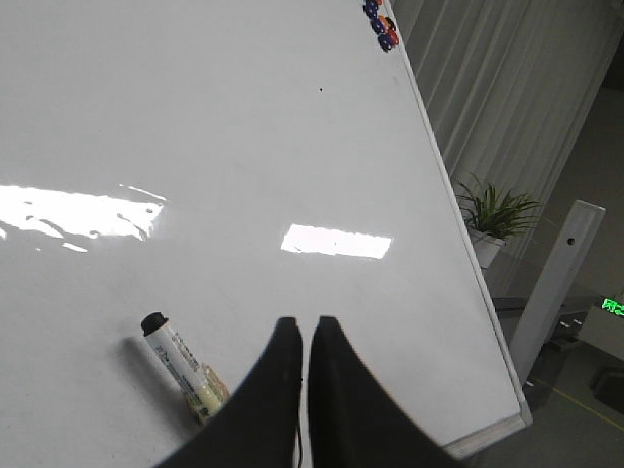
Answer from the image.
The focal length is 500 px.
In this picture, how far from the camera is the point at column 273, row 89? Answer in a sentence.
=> The camera sees the point at column 273, row 89 at a depth of 459 mm.
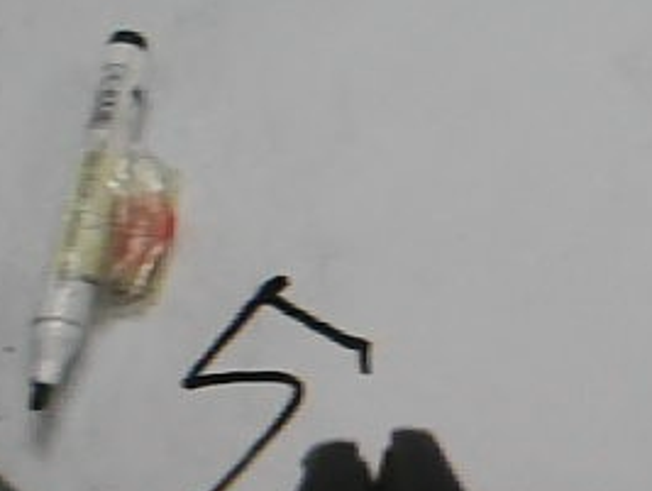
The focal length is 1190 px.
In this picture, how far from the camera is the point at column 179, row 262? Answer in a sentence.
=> The camera sees the point at column 179, row 262 at a depth of 380 mm.
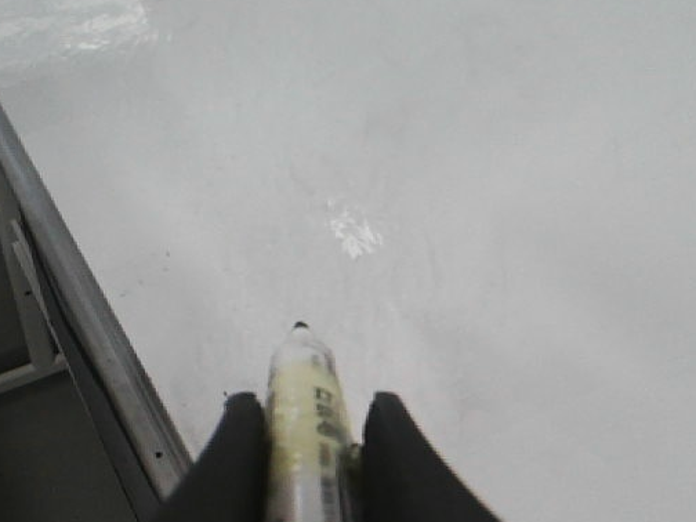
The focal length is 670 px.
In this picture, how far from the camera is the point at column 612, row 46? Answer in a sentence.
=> The camera sees the point at column 612, row 46 at a depth of 240 mm.
